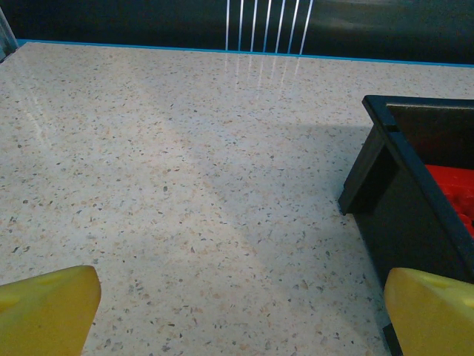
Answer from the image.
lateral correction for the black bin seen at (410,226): Right: 8.7 cm.
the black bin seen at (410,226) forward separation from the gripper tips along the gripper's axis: 5.4 cm.
